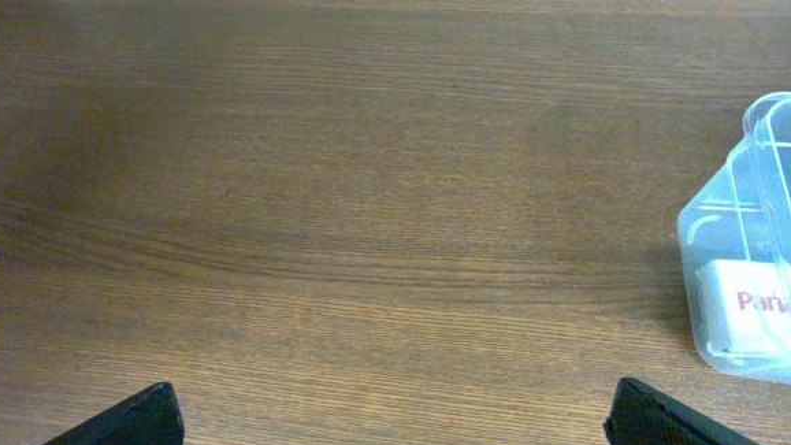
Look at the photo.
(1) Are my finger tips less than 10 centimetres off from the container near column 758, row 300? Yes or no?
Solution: No.
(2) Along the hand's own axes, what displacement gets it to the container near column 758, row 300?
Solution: 20.4 centimetres to the right, 6.4 centimetres down, 14.0 centimetres forward.
